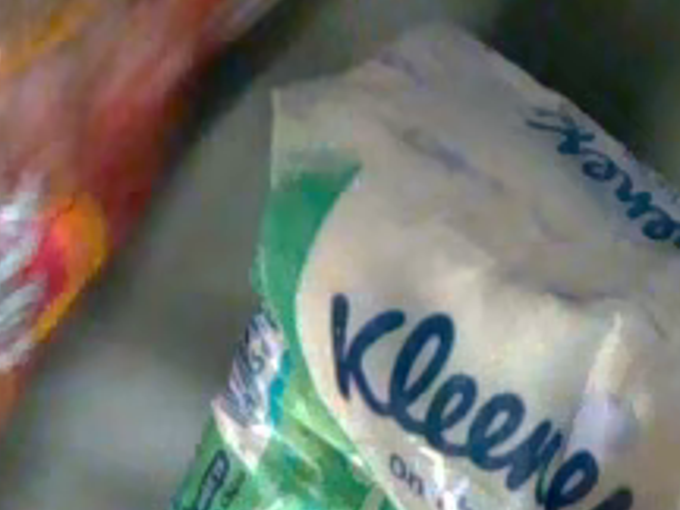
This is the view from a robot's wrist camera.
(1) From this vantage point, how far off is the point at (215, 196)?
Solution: 11.9 centimeters
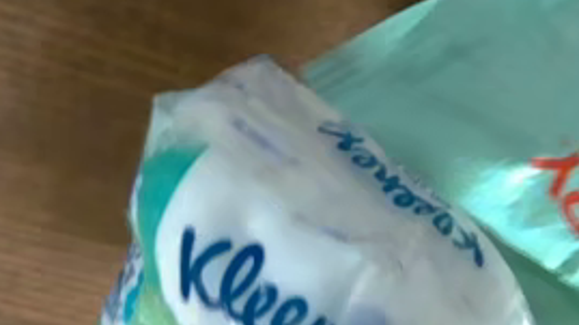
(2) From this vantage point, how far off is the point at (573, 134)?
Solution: 9.3 centimeters
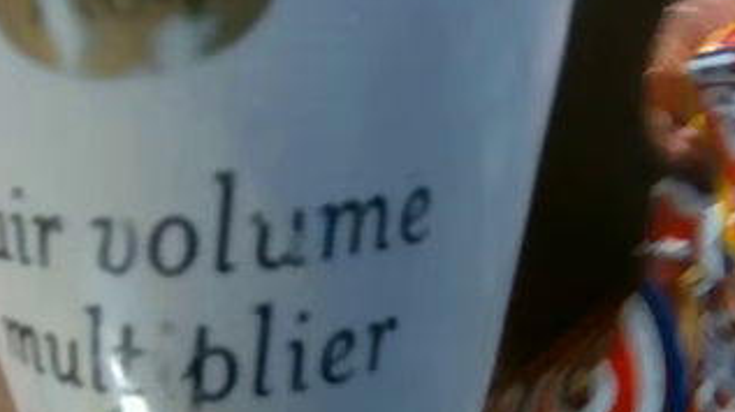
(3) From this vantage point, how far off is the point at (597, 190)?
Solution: 12.6 centimeters
